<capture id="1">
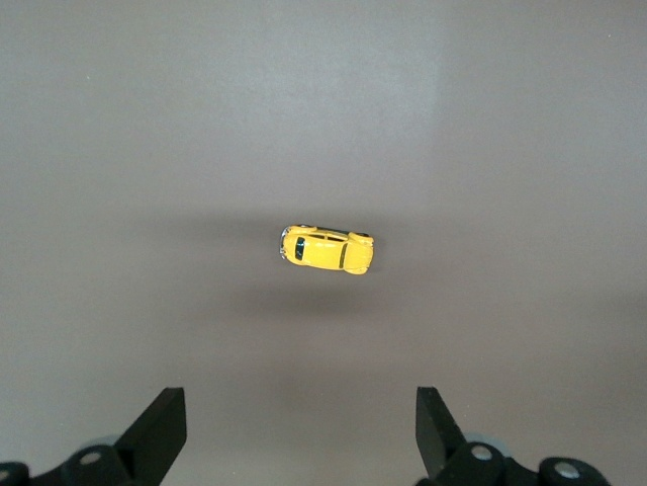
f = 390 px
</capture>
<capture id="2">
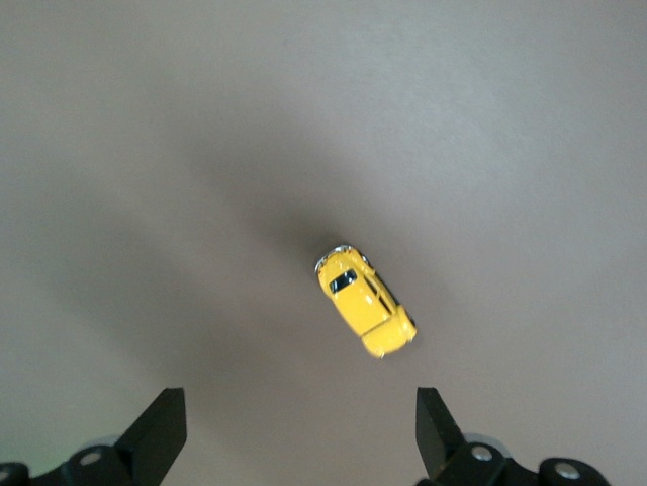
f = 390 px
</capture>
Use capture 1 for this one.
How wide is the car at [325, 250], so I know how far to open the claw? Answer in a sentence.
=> A grasp on the car at [325, 250] requires a jaw opening of about 0.045 m.
